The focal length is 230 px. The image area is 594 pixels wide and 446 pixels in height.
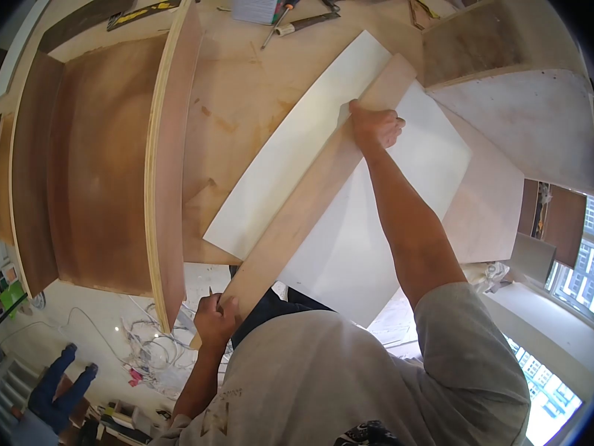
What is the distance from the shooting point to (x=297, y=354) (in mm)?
285

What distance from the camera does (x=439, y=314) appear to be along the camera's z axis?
0.20m

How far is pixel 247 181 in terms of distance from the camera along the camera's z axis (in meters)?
0.44

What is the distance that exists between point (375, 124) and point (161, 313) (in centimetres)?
51.6

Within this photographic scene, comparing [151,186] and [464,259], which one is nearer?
[151,186]

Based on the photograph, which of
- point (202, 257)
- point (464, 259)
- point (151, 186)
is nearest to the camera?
point (151, 186)

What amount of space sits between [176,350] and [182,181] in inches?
57.81

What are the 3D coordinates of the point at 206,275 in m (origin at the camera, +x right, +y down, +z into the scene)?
(-0.567, 0.326, 1.328)

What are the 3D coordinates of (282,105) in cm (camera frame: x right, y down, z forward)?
(-2.7, -24.2, 42.5)

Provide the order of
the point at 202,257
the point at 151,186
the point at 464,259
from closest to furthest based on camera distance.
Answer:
the point at 151,186, the point at 202,257, the point at 464,259

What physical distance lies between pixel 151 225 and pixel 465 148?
2.753 ft

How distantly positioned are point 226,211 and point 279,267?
6.53 inches

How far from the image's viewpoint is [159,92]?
237 mm

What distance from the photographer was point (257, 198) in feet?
1.48

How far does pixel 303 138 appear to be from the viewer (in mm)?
443

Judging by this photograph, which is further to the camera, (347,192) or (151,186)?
(347,192)

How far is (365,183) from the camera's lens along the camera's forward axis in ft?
1.62

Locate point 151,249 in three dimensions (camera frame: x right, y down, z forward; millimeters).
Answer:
(-213, 37, 284)

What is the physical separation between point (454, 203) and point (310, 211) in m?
0.47

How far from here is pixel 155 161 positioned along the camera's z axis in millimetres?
261

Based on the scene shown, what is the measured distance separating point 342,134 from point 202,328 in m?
0.51

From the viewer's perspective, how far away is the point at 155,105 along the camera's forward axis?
0.792 ft
